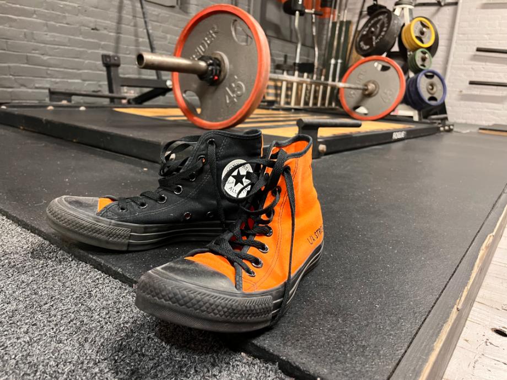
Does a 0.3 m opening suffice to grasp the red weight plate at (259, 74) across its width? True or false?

False

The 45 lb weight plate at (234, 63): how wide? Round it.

Around 0.4 m

